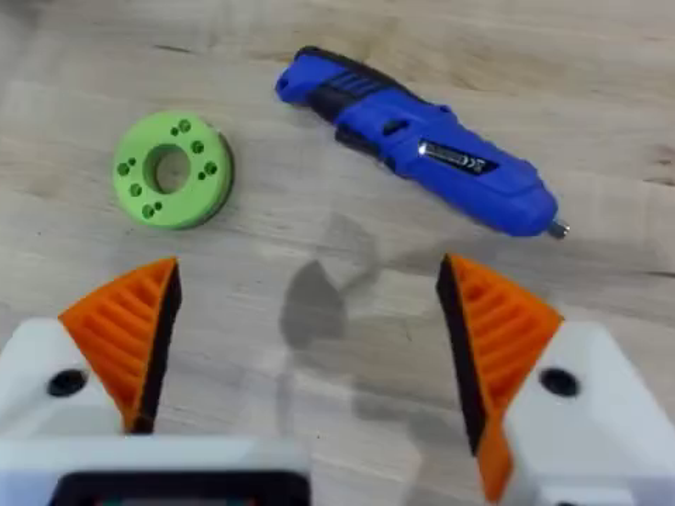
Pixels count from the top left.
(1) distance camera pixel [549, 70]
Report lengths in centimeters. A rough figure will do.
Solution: about 37 cm
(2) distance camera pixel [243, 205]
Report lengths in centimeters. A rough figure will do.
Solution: about 39 cm
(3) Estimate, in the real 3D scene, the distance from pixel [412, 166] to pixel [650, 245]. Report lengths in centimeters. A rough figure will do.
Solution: about 17 cm
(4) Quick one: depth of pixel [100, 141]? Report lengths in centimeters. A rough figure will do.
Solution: about 40 cm
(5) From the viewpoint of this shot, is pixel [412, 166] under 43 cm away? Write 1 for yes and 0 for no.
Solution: 1
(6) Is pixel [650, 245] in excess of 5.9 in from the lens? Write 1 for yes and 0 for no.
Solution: 1
